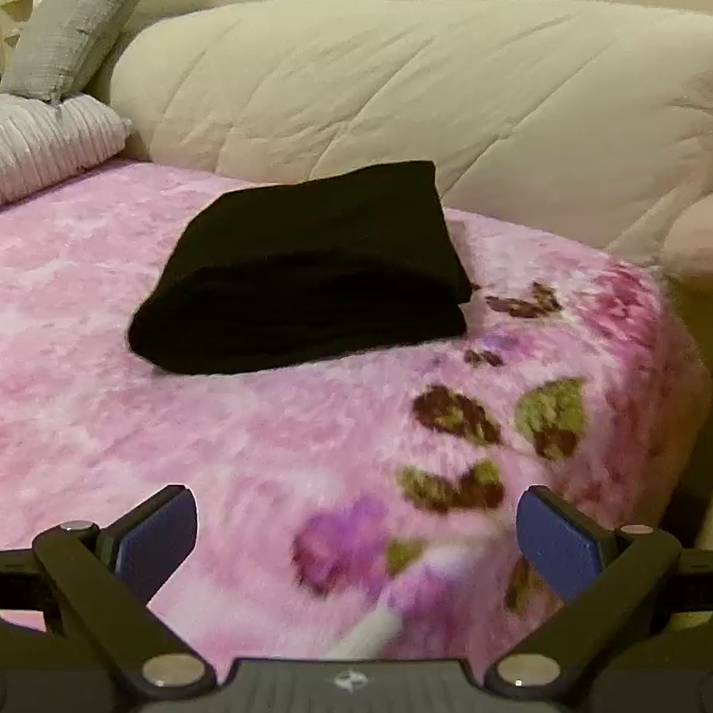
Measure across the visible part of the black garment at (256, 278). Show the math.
Real size ≈ 14.9 cm
Edge pixels: (147, 298), (451, 244)
Size in the image = √((451 − 147)² + (298 − 244)²) = 309 px
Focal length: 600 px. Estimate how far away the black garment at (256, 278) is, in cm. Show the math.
Distance = focal length × real size ÷ size in the image = 600 × 14.9 ÷ 309 = 28.9 cm
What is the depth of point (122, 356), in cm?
29.6
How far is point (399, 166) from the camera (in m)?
0.358
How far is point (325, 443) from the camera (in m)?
0.241
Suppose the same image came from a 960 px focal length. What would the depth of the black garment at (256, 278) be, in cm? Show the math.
Distance = focal length × real size ÷ size in the image = 960 × 14.9 ÷ 309 = 46.3 cm
